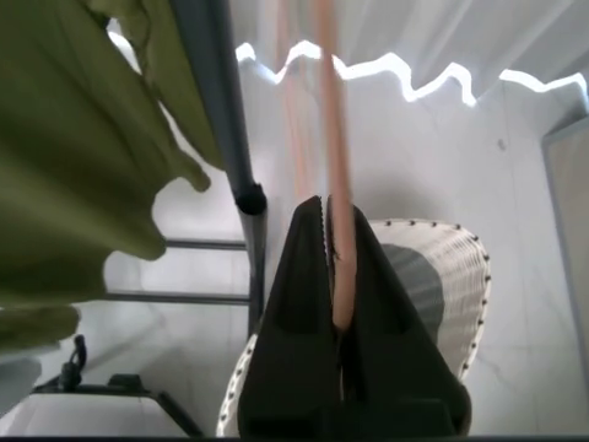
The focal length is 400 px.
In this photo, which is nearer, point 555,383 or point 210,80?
point 210,80

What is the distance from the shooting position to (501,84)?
1.304 meters

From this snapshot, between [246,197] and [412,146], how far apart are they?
1.002 meters

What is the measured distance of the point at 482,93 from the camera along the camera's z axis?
127.2 cm

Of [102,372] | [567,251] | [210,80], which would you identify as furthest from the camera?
[567,251]

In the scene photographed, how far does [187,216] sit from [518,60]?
3.457ft

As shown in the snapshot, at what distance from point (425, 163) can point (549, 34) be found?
1.495 ft

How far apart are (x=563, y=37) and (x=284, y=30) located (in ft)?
2.428

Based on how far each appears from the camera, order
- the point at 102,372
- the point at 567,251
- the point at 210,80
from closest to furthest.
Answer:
the point at 210,80 → the point at 102,372 → the point at 567,251

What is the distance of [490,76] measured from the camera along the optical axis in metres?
1.200

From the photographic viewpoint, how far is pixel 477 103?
129.0 cm

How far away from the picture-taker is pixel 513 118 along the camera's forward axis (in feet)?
4.256

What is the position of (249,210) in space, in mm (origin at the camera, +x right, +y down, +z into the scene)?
(-39, -9, 346)

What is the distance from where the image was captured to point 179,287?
3.450 feet

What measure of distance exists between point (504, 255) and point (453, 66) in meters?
0.588

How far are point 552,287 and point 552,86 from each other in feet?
2.205

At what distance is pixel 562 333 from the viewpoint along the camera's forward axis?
112.9cm

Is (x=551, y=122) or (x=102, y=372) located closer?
(x=102, y=372)

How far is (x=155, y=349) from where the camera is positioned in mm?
1013

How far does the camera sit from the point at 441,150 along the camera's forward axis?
48.56 inches

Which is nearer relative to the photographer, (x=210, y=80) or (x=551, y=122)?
(x=210, y=80)

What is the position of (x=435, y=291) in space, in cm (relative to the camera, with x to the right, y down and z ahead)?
(29.8, 14.9, 83.9)

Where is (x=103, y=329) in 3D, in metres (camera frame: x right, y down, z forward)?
(-0.491, 0.280, 1.012)
